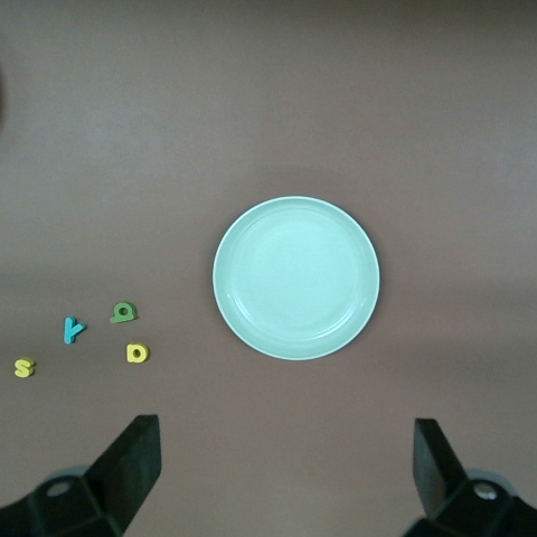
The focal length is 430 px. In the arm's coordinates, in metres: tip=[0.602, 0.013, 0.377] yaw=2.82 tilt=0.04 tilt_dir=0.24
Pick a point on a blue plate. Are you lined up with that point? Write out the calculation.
Blue plate: at (295, 273)
Spot straight below the gripper: (316, 277)
Error right in the picture ≈ -0.025 m
Error up in the picture ≈ 0.006 m
Picture right, in the arm's axes = (cos(yaw), sin(yaw)) = (cos(2.82), sin(2.82)) = (-0.949, 0.316)
Picture up, in the arm's axes = (-sin(yaw), cos(yaw)) = (-0.316, -0.949)
Move = error right × picture right + error up × picture up = -0.025 × (-0.949, 0.316) + 0.006 × (-0.316, -0.949) = (0.022, -0.014) m
Target = tip + move = (0.602, 0.013) + (0.022, -0.014) = (0.624, -0.001) m
Distance to move = √(0.022² + (-0.014)²) = 0.026 m
Lined up (within 0.02 m)? 0.026 ≥ 0.02, so no
